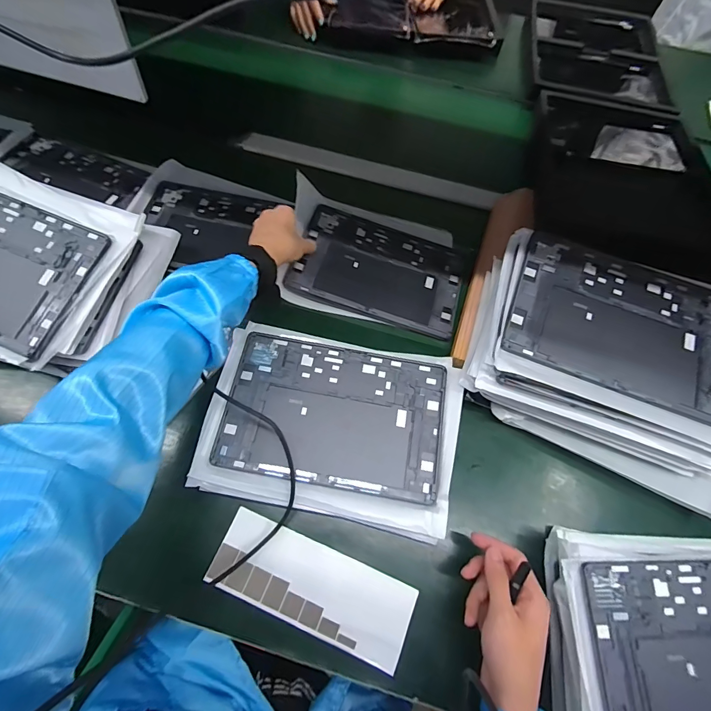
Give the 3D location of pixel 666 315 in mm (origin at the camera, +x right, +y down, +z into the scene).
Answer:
(369, -48, 455)

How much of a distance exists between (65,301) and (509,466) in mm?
578

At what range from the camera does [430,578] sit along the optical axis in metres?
0.42

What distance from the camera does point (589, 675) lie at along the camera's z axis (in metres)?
0.34

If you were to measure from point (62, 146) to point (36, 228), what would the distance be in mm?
291

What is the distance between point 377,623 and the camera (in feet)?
1.35

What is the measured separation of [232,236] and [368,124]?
0.69 metres

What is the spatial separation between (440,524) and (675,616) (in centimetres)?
22.6

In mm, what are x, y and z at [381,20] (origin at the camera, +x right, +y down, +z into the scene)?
(66, -841, 964)

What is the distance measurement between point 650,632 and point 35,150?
1069 millimetres

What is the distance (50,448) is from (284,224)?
35.2 centimetres

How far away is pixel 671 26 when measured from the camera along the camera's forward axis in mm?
1138

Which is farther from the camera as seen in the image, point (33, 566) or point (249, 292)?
point (249, 292)

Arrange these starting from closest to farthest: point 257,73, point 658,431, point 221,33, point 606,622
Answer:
point 606,622 < point 658,431 < point 221,33 < point 257,73

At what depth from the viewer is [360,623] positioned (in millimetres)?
411

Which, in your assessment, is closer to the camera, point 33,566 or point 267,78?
point 33,566

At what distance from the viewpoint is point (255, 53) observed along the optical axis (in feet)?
2.88

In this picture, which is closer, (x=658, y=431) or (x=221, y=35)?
(x=658, y=431)

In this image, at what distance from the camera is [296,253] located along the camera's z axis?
497 mm

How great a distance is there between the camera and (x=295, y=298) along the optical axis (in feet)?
1.76

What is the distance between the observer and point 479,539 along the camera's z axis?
39.9 centimetres

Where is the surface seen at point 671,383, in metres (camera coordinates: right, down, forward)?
(0.355, 0.031, 0.432)

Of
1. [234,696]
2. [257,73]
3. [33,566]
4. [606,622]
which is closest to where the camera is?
[33,566]
